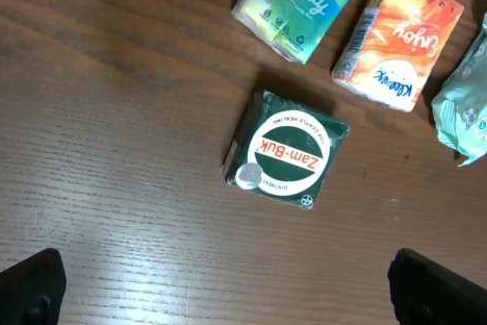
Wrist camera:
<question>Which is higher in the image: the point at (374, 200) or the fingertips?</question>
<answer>the point at (374, 200)</answer>
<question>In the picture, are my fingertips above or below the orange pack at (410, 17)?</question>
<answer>below</answer>
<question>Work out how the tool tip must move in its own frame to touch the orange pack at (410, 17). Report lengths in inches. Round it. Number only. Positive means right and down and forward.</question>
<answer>[4, -2, 6]</answer>
